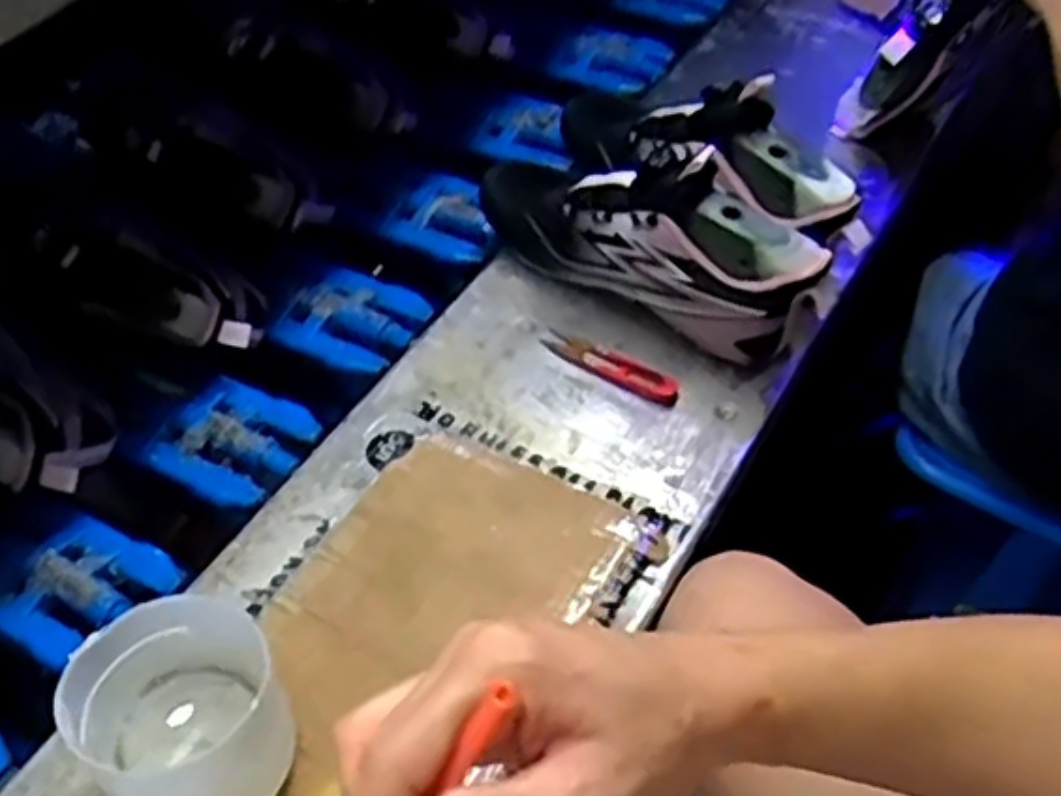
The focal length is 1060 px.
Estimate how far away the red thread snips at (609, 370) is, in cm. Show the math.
Endpoints: (545, 336), (678, 398)
Physical span: about 9.9 cm
Apparent span = sqrt((678 - 545)^2 + (398 - 336)^2) = 147 px
Depth = focal length * physical span / apparent span = 1060 * 9.9 / 147 = 71.4 cm
